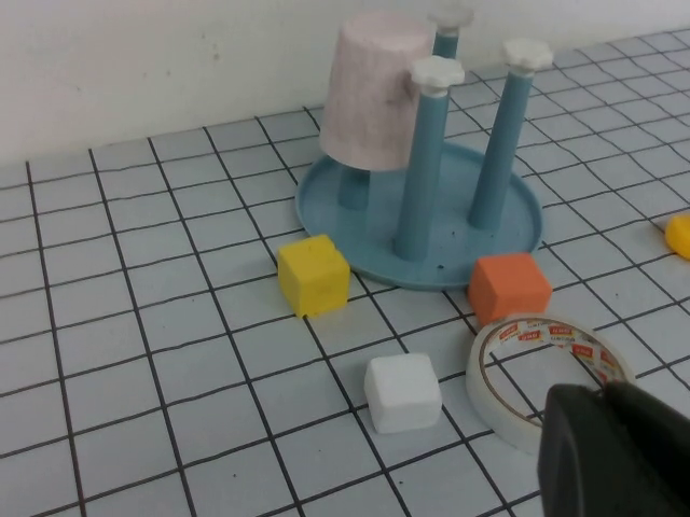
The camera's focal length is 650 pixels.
[request] what depth is the surface at 203,75 at
Answer in m. Use a full sentence.
[reply] The depth of the surface at 203,75 is 0.563 m.
[request] what depth is the surface at 124,238 at
Answer in m. Use a full sentence.
[reply] The depth of the surface at 124,238 is 0.464 m.
[request] what depth is the surface at 203,183 at
Answer in m. Use a full sentence.
[reply] The depth of the surface at 203,183 is 0.522 m.
[request] what depth is the surface at 495,277 at
Answer in m. Use a full sentence.
[reply] The depth of the surface at 495,277 is 0.405 m.
[request] what depth is the surface at 4,380 at
Answer in m. Use a full sentence.
[reply] The depth of the surface at 4,380 is 0.365 m.
[request] what depth is the surface at 77,123 at
Answer in m. Use a full sentence.
[reply] The depth of the surface at 77,123 is 0.533 m.
[request] Give me the range from the camera to the surface at 391,31. Answer in m. Use a full sentence.
[reply] Along the camera's viewing axis, the surface at 391,31 is 0.409 m out.
